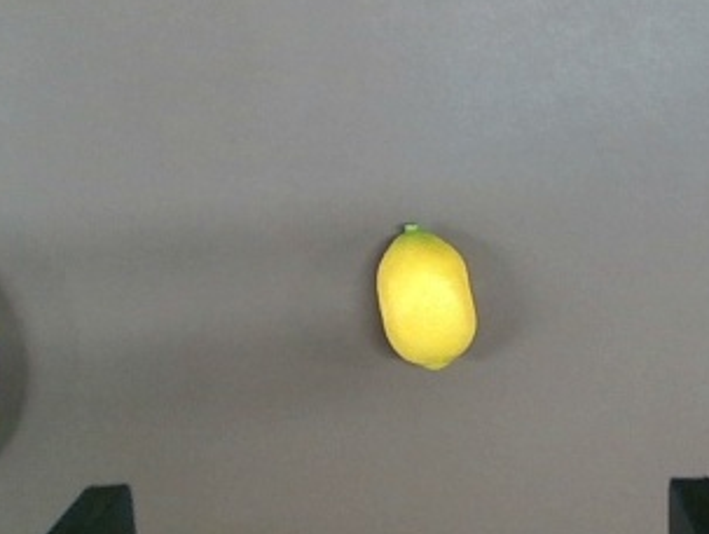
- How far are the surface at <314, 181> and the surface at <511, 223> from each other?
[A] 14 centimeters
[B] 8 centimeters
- [A] 14 centimeters
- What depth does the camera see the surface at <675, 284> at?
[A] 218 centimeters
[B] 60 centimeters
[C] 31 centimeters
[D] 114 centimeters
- [B] 60 centimeters
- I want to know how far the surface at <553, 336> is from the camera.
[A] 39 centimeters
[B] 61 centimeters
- [B] 61 centimeters
